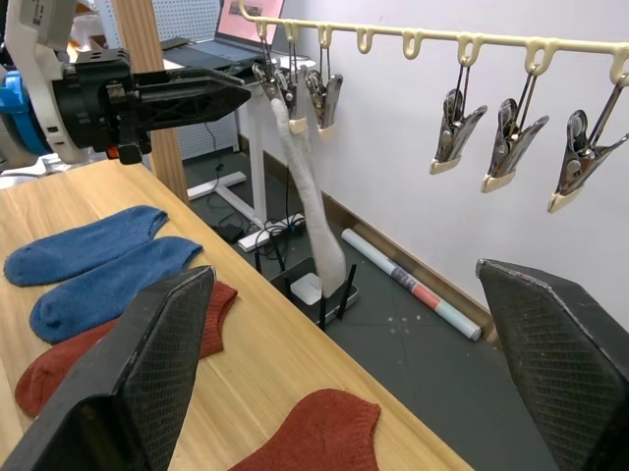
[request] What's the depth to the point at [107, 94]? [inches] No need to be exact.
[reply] 8 in, roughly.
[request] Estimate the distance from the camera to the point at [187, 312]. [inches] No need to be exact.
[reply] 3 in from the camera.
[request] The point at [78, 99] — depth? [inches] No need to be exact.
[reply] Maybe 8 in.
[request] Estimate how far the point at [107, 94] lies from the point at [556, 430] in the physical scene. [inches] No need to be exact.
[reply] It comes to 10 in.
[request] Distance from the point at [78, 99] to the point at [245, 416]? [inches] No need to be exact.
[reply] Estimated: 11 in.
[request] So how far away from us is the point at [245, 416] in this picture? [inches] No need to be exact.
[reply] 13 in, roughly.
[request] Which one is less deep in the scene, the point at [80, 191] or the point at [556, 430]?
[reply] The closer one is the point at [556, 430].
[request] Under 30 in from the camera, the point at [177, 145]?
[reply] Yes.
